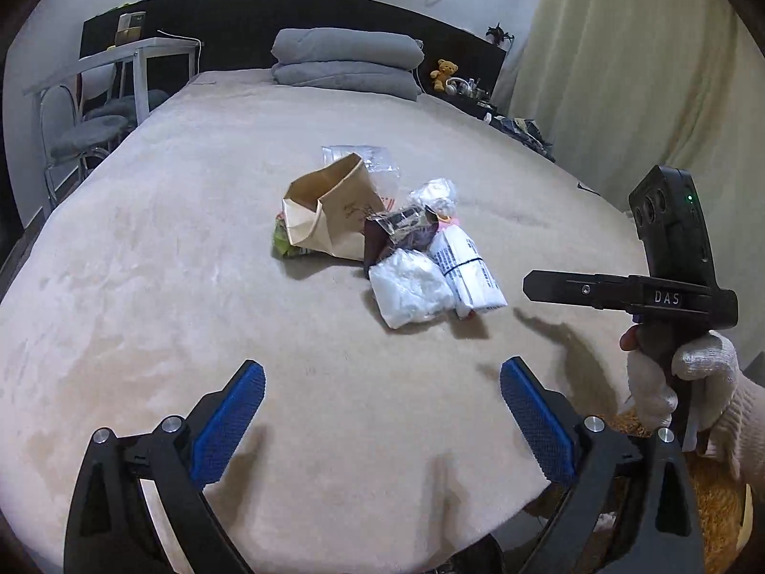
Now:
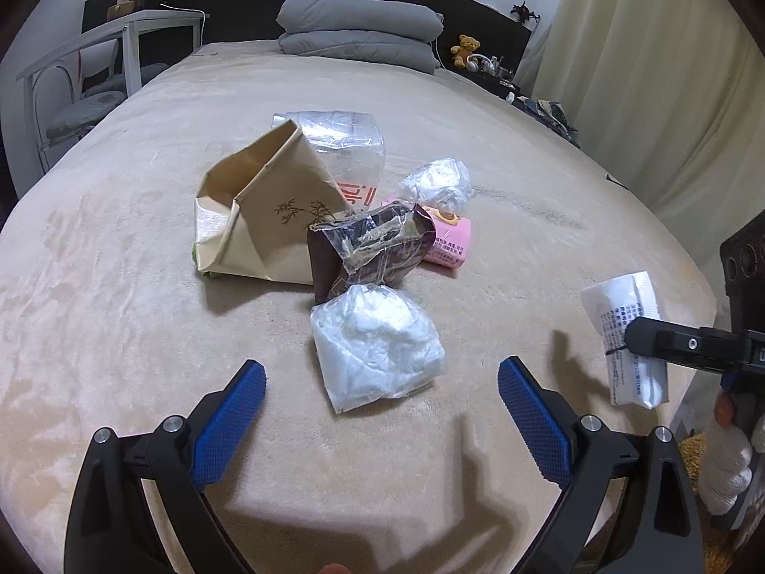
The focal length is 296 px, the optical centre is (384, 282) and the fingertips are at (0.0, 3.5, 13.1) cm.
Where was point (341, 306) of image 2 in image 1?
[391, 260]
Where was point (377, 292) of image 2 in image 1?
[411, 253]
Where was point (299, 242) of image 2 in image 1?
[355, 231]
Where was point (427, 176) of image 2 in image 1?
[427, 191]
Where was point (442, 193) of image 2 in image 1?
[438, 202]
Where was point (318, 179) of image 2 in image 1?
[370, 190]
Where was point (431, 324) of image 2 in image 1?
[442, 274]
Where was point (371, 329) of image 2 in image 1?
[412, 270]
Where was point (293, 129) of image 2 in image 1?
[357, 159]
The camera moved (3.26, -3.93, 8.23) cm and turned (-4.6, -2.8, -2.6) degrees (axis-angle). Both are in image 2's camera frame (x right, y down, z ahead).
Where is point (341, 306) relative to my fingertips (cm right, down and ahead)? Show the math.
In image 1: (391, 260)
Lens distortion: small
Corrected for the turn = (391, 260) rotated by (4.6, 2.8, 2.6) degrees = (407, 237)
Disparity in y = 237 - 306 = -69 px
Pixels from centre = 237 - 282 = -45 px
Depth = (focal length * move down - pixels from centre * move ahead) / disparity = (296 * (-3.93) - (-45) * 8.23) / (-69) = (-1163.28 - (-370.35)) / (-69) = -792.93 / (-69) = 11.5 cm
Right of the camera = (x - centre x) * depth / focal length = (341 - 384) * 11.5 / 296 = -1.7 cm
Down from the camera = (y - centre y) * depth / focal length = (306 - 282) * 11.5 / 296 = 0.9 cm
Offset = (right, down, depth) - fingertips = (-1.7, 0.9, 11.5) - (0.0, 3.5, 13.1) = (-1.7, -2.6, -1.6) cm
Would closing now pinch that exact spot? no
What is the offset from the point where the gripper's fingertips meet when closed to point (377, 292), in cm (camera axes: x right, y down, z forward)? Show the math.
In image 1: (411, 253)
Lens distortion: small
Corrected for the turn = (411, 253) rotated by (4.6, 2.8, 2.6) degrees = (428, 230)
Disparity in y = 230 - 292 = -62 px
Pixels from centre = 230 - 282 = -52 px
Depth = (focal length * move down - pixels from centre * move ahead) / disparity = (296 * (-3.93) - (-52) * 8.23) / (-62) = (-1163.28 - (-427.96)) / (-62) = -735.32 / (-62) = 11.9 cm
Right of the camera = (x - centre x) * depth / focal length = (377 - 384) * 11.9 / 296 = -0.3 cm
Down from the camera = (y - centre y) * depth / focal length = (292 - 282) * 11.9 / 296 = 0.4 cm
Offset = (right, down, depth) - fingertips = (-0.3, 0.4, 11.9) - (0.0, 3.5, 13.1) = (-0.3, -3.1, -1.2) cm
Would closing now pinch that exact spot? no
